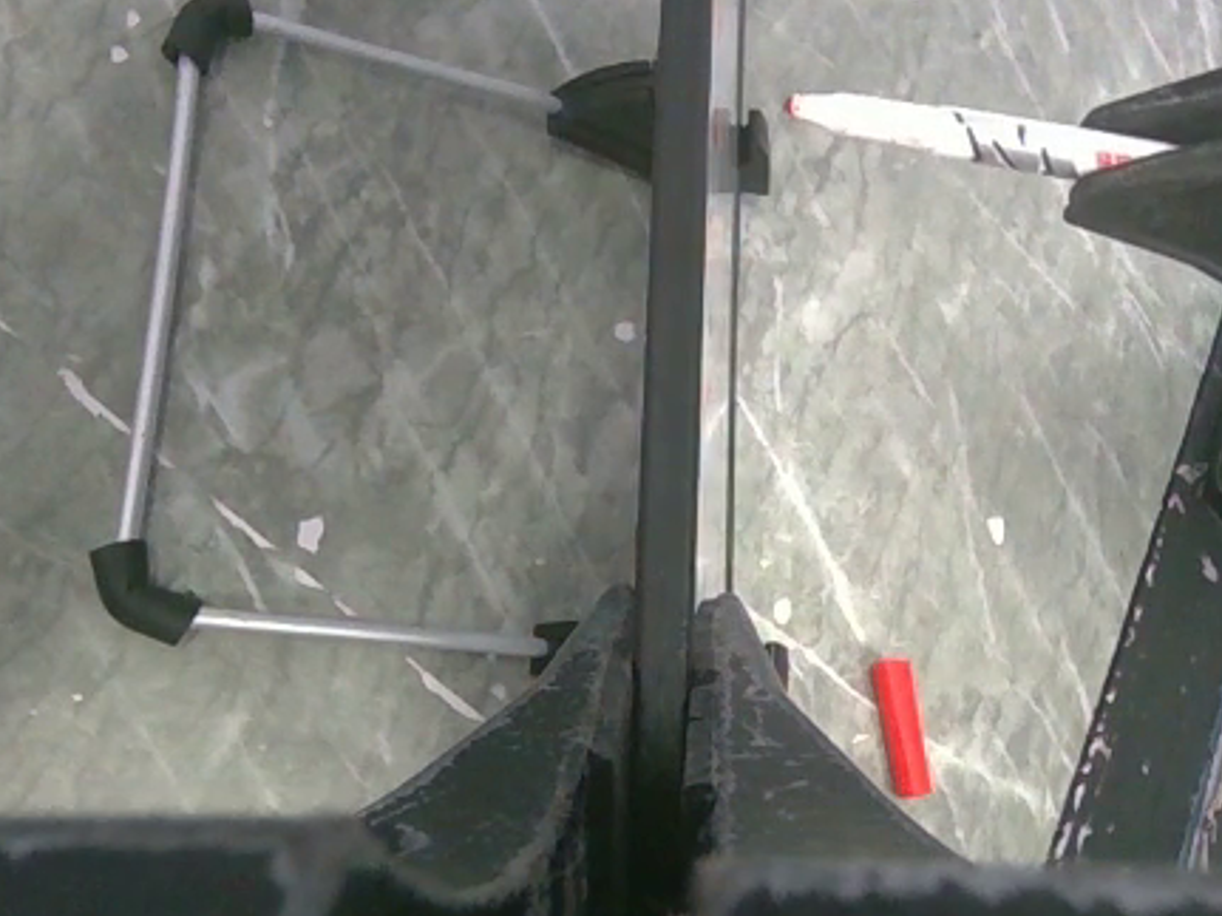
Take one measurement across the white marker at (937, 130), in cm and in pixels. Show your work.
True size ≈ 6.8 cm
Edge pixels: (786, 105), (1130, 163)
Size in the image = sqrt((1130 - 786)^2 + (163 - 105)^2) = 349 px
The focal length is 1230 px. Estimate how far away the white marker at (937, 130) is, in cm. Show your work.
Depth = focal length * true size / size in the image = 1230 * 6.8 / 349 = 24.0 cm
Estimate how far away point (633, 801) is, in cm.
9.7
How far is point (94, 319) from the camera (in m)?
0.263
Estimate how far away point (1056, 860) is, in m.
0.407
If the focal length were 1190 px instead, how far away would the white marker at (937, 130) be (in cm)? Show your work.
Depth = focal length * true size / size in the image = 1190 * 6.8 / 349 = 23.2 cm
